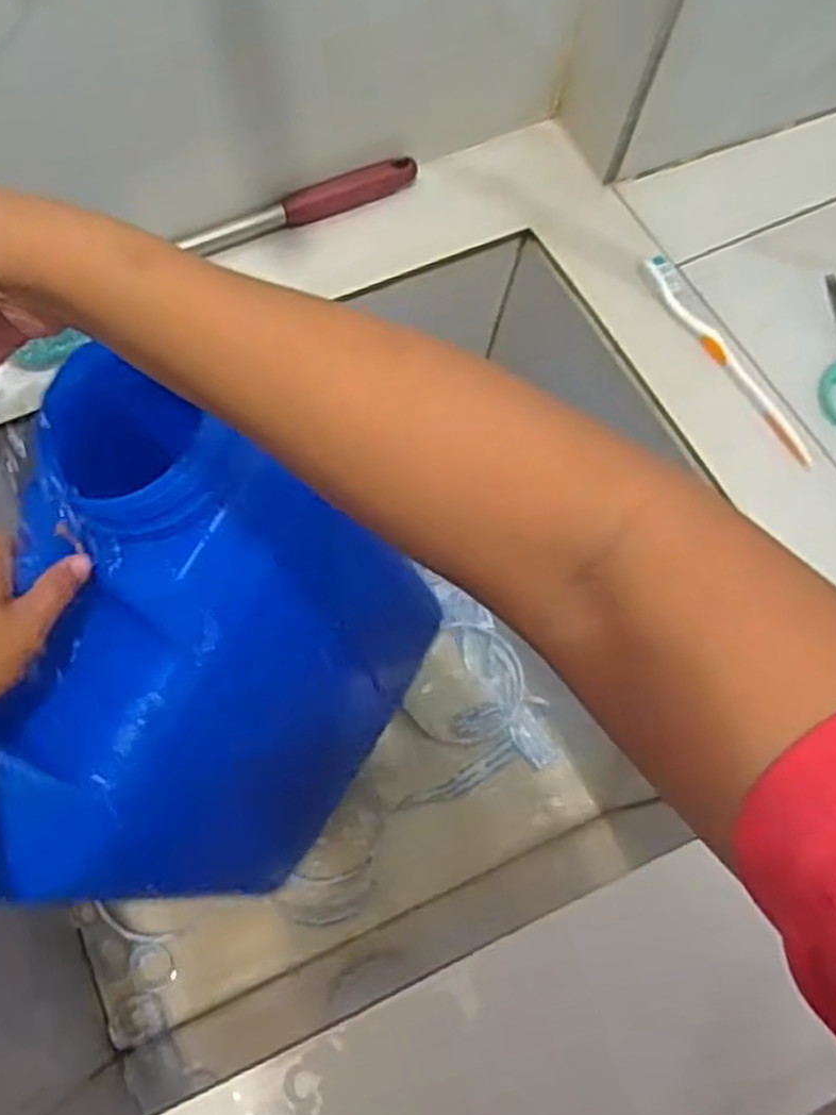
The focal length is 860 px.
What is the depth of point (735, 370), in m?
0.55
